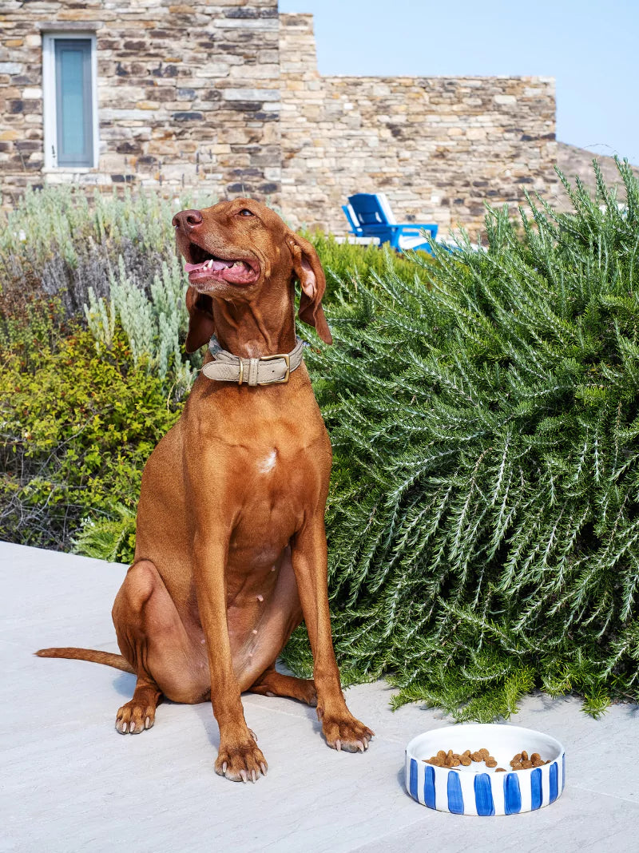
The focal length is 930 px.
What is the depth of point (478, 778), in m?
2.158
